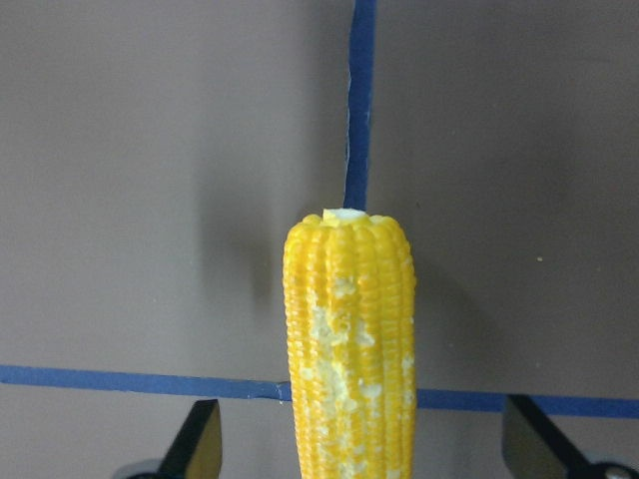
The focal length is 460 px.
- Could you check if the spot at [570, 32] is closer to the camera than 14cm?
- no
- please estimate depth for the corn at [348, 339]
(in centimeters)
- approximately 16.2cm
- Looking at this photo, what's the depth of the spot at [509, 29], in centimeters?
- approximately 18.7cm
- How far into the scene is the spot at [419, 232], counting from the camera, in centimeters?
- approximately 20.5cm
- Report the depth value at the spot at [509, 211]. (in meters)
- approximately 0.201m
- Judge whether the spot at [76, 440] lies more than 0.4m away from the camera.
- no
